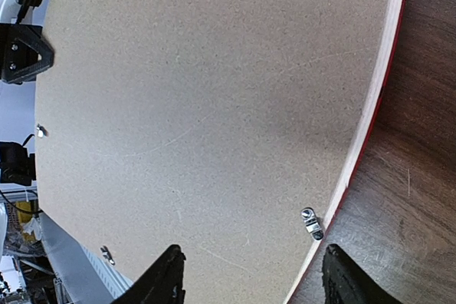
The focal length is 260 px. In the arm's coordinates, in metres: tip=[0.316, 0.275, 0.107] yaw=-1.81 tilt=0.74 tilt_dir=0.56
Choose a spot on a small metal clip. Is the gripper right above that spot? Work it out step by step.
Small metal clip: at (309, 216)
Spot straight below the gripper: (314, 215)
Error right in the image ≈ -0.004 m
Error up in the image ≈ -0.002 m
Image right, in the arm's axes = (cos(yaw), sin(yaw)) = (cos(-1.81), sin(-1.81)) = (-0.237, -0.972)
Image up, in the arm's axes = (-sin(yaw), cos(yaw)) = (0.972, -0.237)
Move = error right × image right + error up × image up = -0.004 × (-0.237, -0.972) + (-0.002) × (0.972, -0.237) = (-0.001, 0.004) m
Goal = tip + move = (0.316, 0.275) + (-0.001, 0.004) = (0.315, 0.279) m
Length of the move = √((-0.001)² + 0.004²) = 0.004 m
Lined up (within 0.02 m)? 0.004 < 0.02, so yes
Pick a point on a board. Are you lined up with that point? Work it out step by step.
Board: at (207, 99)
Spot straight below the gripper: (314, 215)
Error right in the image ≈ -0.059 m
Error up in the image ≈ 0.074 m
Image right, in the arm's axes = (cos(yaw), sin(yaw)) = (cos(-1.81), sin(-1.81)) = (-0.237, -0.972)
Image up, in the arm's axes = (-sin(yaw), cos(yaw)) = (0.972, -0.237)
Move = error right × image right + error up × image up = -0.059 × (-0.237, -0.972) + 0.074 × (0.972, -0.237) = (0.086, 0.040) m
Goal = tip + move = (0.316, 0.275) + (0.086, 0.040) = (0.402, 0.315) m
Length of the move = √(0.086² + 0.040²) = 0.095 m
Lined up (within 0.02 m)? 0.095 ≥ 0.02, so no
